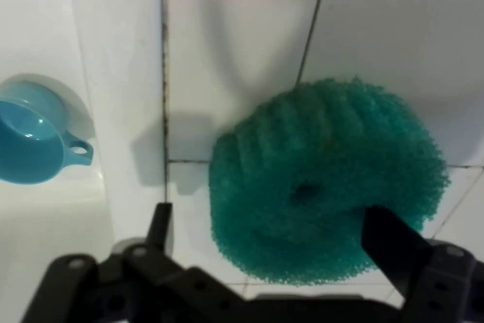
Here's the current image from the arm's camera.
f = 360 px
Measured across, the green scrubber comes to ten centimetres.
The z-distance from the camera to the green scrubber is thirteen centimetres.
